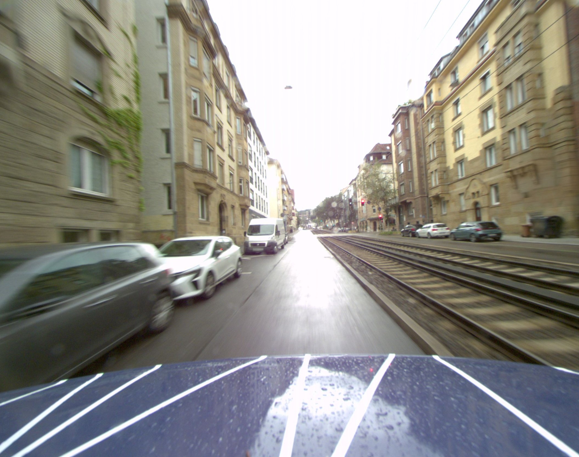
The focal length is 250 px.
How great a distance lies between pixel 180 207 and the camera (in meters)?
14.8

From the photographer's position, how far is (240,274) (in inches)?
340

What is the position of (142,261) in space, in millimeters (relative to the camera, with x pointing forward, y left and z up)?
(4139, 2305, -525)

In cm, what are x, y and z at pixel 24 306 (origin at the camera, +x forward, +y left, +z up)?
(320, 311, -92)

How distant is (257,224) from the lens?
56.2 ft

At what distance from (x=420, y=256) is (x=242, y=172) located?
66.4 ft

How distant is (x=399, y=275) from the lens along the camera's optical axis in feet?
26.5

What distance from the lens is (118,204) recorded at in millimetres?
9732

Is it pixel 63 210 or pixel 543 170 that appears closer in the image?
pixel 63 210

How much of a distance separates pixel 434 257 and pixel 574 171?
11501 millimetres

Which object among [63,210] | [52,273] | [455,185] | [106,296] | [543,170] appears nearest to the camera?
[52,273]

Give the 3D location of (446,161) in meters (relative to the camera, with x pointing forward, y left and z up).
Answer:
(26.70, -17.74, 7.47)

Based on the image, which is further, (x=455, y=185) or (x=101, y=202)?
(x=455, y=185)

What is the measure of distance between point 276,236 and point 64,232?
34.4ft

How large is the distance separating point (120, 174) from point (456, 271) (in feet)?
40.3

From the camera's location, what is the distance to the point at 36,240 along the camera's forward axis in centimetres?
689

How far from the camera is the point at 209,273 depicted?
594cm

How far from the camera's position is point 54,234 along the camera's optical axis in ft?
24.2

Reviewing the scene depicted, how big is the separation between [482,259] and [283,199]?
200ft

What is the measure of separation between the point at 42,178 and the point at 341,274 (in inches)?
350

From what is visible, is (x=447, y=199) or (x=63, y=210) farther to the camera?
(x=447, y=199)

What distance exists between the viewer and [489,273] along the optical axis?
6808 millimetres

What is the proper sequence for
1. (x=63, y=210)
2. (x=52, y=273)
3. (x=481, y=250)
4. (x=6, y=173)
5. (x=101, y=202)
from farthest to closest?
(x=481, y=250)
(x=101, y=202)
(x=63, y=210)
(x=6, y=173)
(x=52, y=273)
